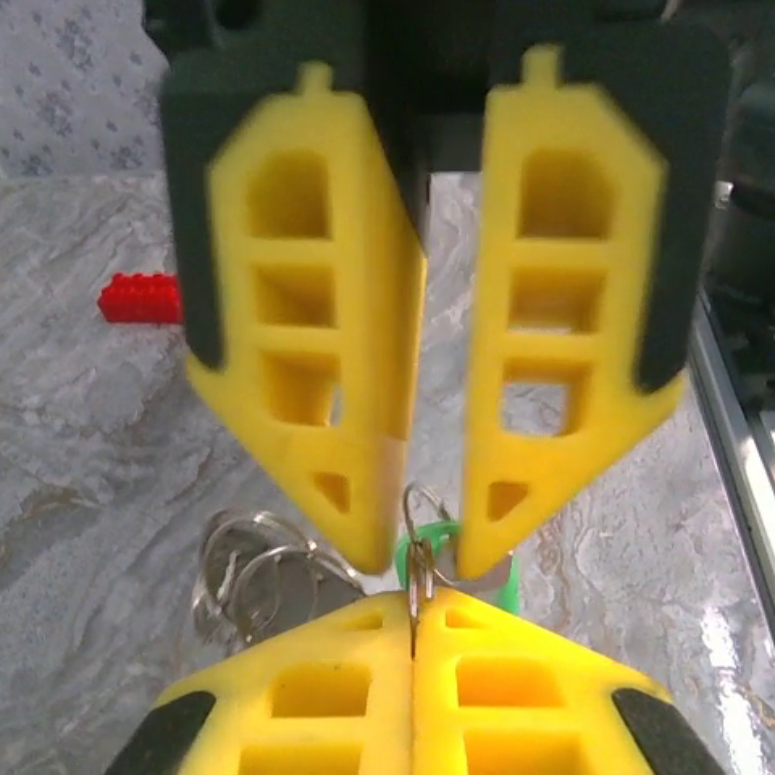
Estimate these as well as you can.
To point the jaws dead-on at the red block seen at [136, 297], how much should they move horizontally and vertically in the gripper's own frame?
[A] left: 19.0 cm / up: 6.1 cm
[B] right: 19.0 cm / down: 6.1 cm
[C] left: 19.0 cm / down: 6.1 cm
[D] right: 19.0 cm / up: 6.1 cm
C
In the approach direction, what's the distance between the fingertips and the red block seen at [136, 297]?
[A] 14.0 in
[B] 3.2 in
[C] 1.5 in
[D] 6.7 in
A
